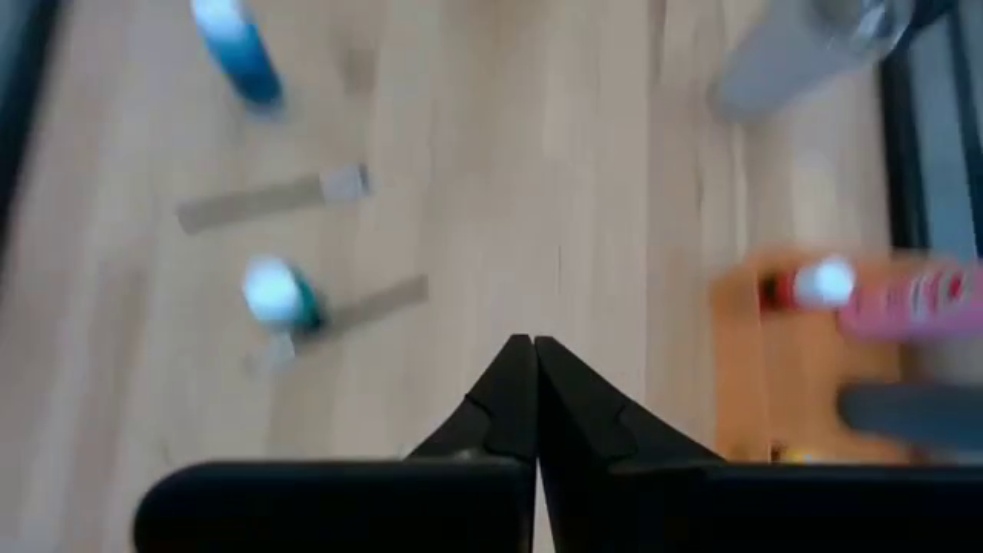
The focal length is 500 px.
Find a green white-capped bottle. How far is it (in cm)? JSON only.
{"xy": [275, 295], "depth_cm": 27.0}
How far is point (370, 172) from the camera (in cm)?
39.2
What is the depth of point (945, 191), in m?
0.458
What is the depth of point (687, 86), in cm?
45.2
